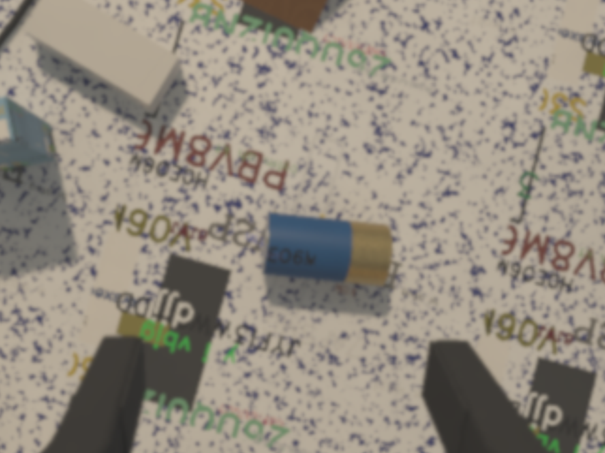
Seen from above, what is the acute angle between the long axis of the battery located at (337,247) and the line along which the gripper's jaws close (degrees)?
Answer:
about 5°
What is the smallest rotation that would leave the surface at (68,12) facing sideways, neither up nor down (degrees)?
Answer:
about 90°
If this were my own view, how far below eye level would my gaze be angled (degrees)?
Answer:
about 82°
